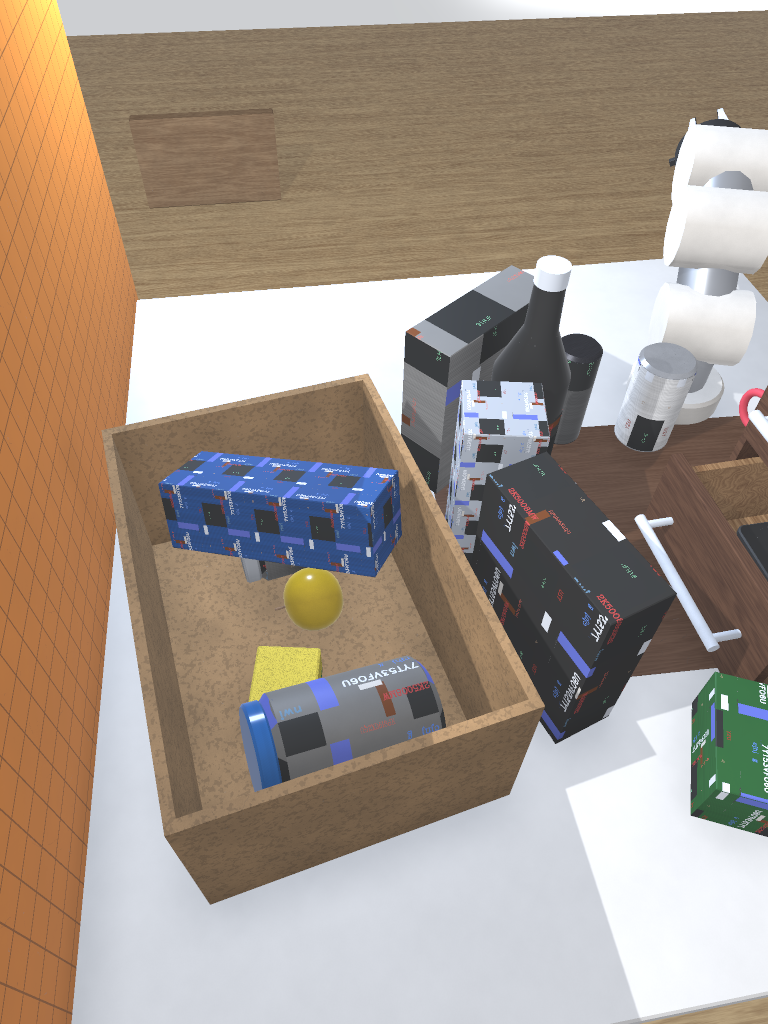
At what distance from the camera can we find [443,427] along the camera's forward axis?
78.3 centimetres

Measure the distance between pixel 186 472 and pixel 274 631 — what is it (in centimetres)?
18.6

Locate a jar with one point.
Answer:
[337,719]

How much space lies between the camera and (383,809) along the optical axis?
21.72 inches

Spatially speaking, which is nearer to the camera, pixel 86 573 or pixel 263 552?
pixel 263 552

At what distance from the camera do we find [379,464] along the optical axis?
0.75m

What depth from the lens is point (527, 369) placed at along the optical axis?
2.250ft

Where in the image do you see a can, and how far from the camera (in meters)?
(655, 396), 0.845 meters

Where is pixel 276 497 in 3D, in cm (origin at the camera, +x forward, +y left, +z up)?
(60.4, 8.8, 1.2)

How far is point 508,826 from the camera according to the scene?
0.62 metres

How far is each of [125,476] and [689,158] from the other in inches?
28.56

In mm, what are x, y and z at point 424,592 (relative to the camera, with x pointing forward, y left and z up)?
(709, -39, -78)

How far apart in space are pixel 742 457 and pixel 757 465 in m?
0.02

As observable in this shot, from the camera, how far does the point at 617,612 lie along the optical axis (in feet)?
1.70

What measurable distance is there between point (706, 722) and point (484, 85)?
393.6 cm

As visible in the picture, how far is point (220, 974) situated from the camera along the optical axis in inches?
21.56

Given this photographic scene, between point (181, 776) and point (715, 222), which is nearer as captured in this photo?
point (181, 776)

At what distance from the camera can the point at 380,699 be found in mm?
564

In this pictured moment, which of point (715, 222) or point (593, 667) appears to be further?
point (715, 222)
